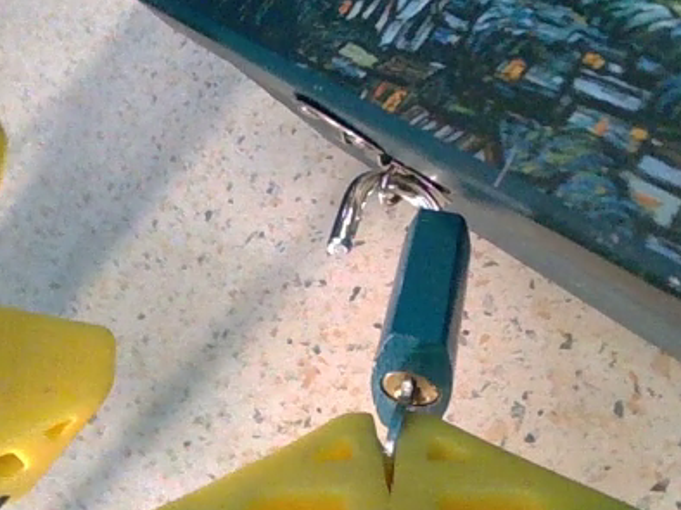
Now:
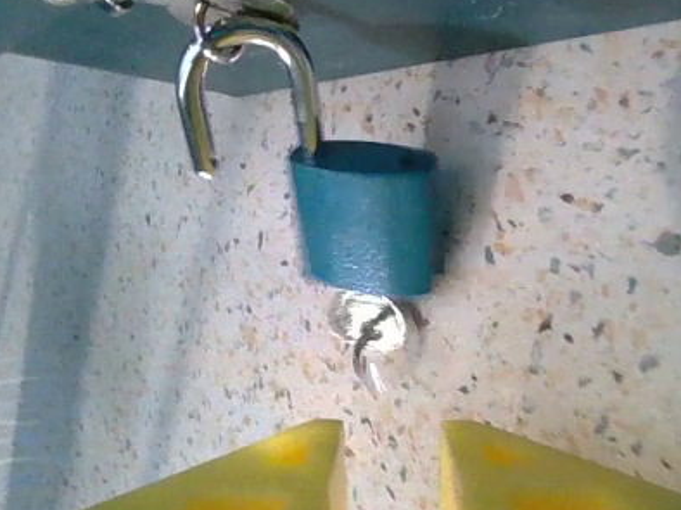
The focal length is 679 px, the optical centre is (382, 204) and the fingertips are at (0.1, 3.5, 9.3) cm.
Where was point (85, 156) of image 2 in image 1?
[140, 120]
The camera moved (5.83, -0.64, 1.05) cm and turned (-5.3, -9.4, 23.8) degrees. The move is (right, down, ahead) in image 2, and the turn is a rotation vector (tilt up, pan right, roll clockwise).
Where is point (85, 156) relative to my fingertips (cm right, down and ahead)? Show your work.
Same point in image 1: (140, 120)
Lens distortion: small
Without the rotation = (140, 120) rotated by (5.3, 9.4, -23.8) degrees = (230, 142)
Disparity in x = 230 - 85 = 145 px
Pixels from centre = 230 - 382 = -152 px
Depth = (focal length · move right - pixels from centre · move ahead) / disparity = (679 · 5.83 - (-152) · 1.05) / 145 = (3958.57 - (-159.6)) / 145 = 4118.17 / 145 = 28.4 cm
Right of the camera = (x - centre x) · depth / focal length = (85 - 382) · 28.4 / 679 = -12.4 cm
Down from the camera = (y - centre y) · depth / focal length = (156 - 204) · 28.4 / 679 = -2.0 cm
Offset = (right, down, depth) - fingertips = (-12.4, -2.0, 28.4) - (0.1, 3.5, 9.3) = (-12.5, -5.5, 19.1) cm
Would the fingertips close on that exact spot? no
